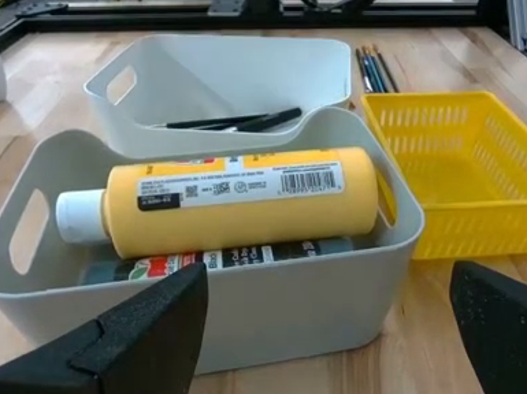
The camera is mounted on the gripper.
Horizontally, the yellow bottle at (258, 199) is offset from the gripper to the left.
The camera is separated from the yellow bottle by 0.223 meters.
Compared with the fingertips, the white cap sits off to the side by 0.119 meters left.
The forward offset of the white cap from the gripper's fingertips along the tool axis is 0.115 meters.
